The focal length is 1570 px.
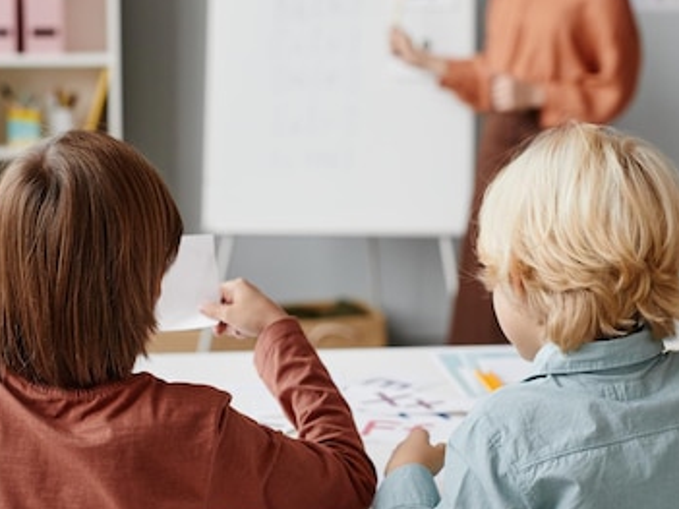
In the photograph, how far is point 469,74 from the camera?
4.12 meters

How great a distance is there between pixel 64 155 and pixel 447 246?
9.68ft

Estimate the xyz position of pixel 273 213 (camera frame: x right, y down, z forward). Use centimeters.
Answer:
(-18, -11, 419)

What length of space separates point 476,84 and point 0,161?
4.34 feet

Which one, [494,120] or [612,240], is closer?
[612,240]

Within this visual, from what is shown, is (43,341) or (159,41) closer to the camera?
(43,341)

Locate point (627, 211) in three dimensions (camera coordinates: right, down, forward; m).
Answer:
(0.27, -0.04, 1.46)

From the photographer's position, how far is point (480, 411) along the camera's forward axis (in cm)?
150

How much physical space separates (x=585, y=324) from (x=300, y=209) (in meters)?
2.73

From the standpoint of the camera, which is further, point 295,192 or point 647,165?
point 295,192

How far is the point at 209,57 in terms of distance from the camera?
4.19 metres

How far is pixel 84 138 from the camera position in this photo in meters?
1.50

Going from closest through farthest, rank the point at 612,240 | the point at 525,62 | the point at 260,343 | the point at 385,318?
1. the point at 612,240
2. the point at 260,343
3. the point at 525,62
4. the point at 385,318

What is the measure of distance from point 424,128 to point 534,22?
1.43 ft

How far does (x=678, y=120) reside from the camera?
4716 millimetres

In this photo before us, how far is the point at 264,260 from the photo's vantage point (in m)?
4.67

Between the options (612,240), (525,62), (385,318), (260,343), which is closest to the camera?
(612,240)

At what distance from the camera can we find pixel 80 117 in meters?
4.39

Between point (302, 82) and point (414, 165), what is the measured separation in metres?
0.37

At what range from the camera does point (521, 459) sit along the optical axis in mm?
1461

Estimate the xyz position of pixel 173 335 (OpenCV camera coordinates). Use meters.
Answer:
(-0.25, 0.12, 2.40)

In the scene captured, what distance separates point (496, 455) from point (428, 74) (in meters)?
2.81

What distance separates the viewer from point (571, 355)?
1.52 metres
